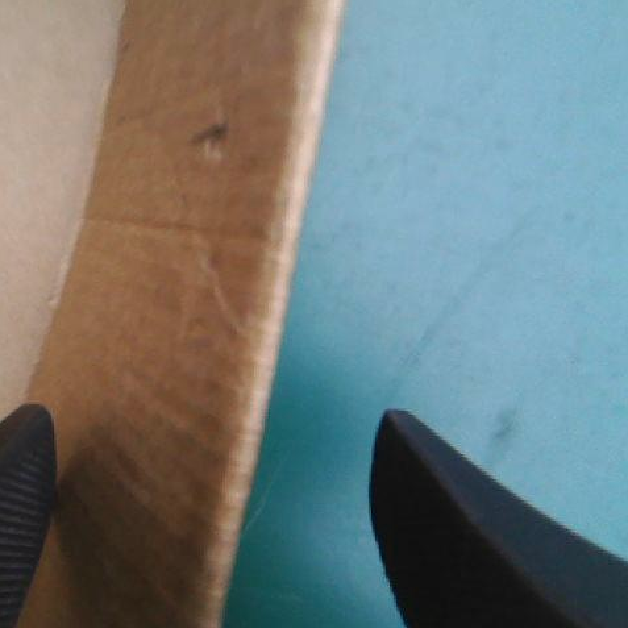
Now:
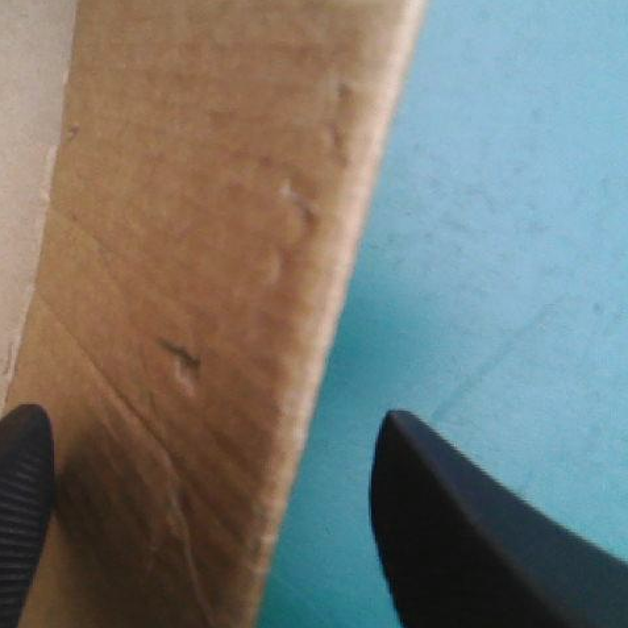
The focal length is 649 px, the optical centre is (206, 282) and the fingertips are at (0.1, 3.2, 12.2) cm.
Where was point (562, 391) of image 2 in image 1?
[545, 303]
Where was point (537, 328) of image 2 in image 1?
[514, 241]
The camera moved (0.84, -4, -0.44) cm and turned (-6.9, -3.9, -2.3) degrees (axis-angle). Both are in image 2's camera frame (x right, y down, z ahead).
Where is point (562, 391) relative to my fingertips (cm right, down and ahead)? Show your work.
Same point in image 1: (545, 303)
Lens distortion: small
With the camera's turn undone = (545, 303) rotated by (6.9, 3.9, 2.3) degrees = (605, 239)
Disparity in y = 239 - 391 = -152 px
Pixels from centre = 239 - 282 = -43 px
Depth = (focal length * move down - pixels from centre * move ahead) / disparity = (649 * (-4) - (-43) * (-0.44)) / (-152) = (-2596 - 18.92) / (-152) = -2614.92 / (-152) = 17.2 cm
Right of the camera = (x - centre x) * depth / focal length = (562 - 206) * 17.2 / 649 = 9.4 cm
Down from the camera = (y - centre y) * depth / focal length = (391 - 282) * 17.2 / 649 = 2.9 cm
From the fingertips = (right, down, depth) - fingertips = (9.4, 2.9, 17.2) - (0.1, 3.2, 12.2) = (9.3, -0.3, 5.0) cm
Between the fingers? no
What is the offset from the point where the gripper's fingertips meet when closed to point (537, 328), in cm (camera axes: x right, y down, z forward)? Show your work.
Same point in image 1: (514, 241)
Lens distortion: small
With the camera's turn undone = (514, 241) rotated by (6.9, 3.9, 2.3) degrees = (578, 173)
Disparity in y = 173 - 328 = -155 px
Pixels from centre = 173 - 282 = -109 px
Depth = (focal length * move down - pixels from centre * move ahead) / disparity = (649 * (-4) - (-109) * (-0.44)) / (-155) = (-2596 - 47.96) / (-155) = -2643.96 / (-155) = 17.1 cm
Right of the camera = (x - centre x) * depth / focal length = (537 - 206) * 17.1 / 649 = 8.7 cm
Down from the camera = (y - centre y) * depth / focal length = (328 - 282) * 17.1 / 649 = 1.2 cm
From the fingertips = (right, down, depth) - fingertips = (8.7, 1.2, 17.1) - (0.1, 3.2, 12.2) = (8.6, -2.0, 4.9) cm
Between the fingers? no
